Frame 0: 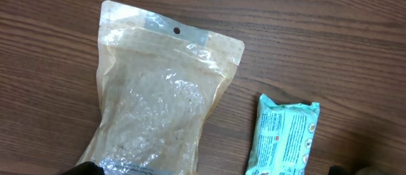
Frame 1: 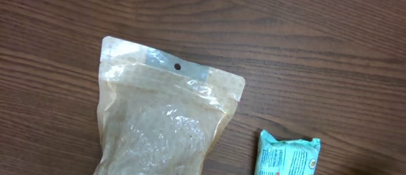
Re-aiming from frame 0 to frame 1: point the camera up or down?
up
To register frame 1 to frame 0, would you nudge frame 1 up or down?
up
